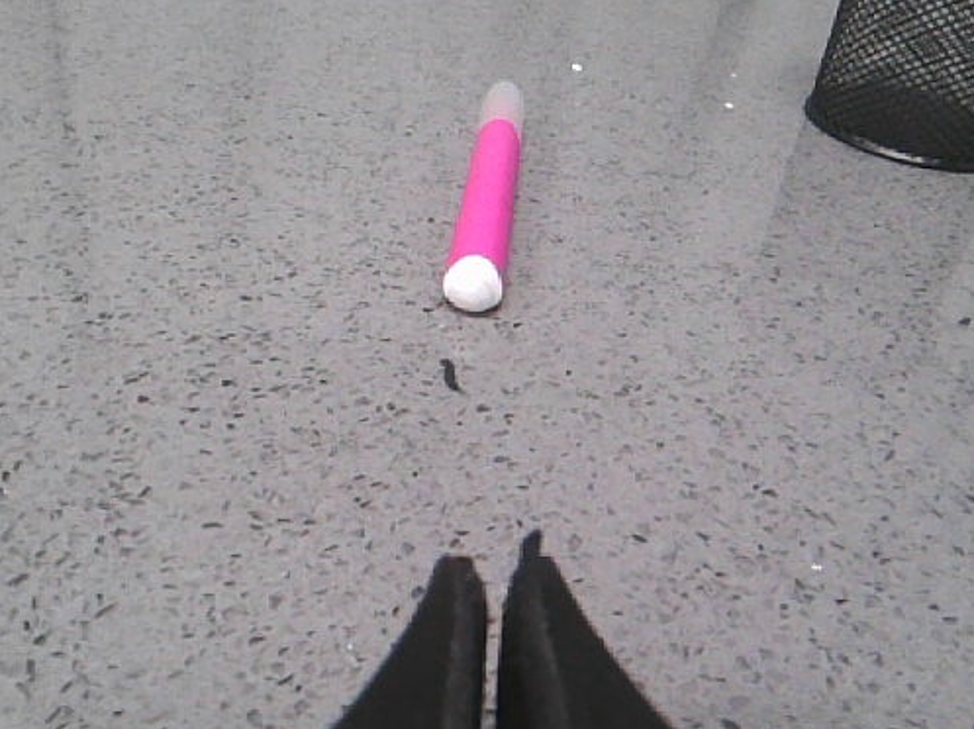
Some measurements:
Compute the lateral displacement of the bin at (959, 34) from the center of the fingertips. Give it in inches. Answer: 6.4 inches right
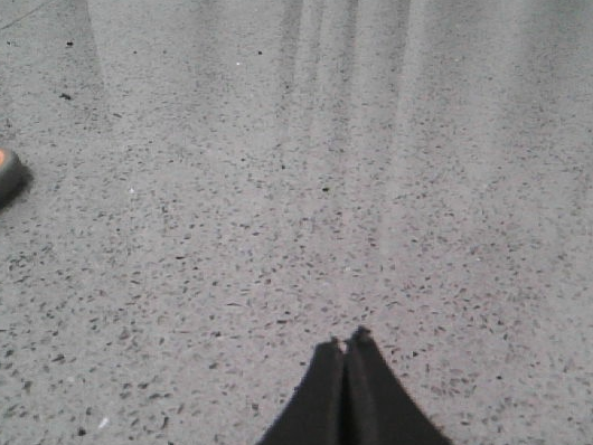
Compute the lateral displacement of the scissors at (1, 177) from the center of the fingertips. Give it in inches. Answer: 5.5 inches left
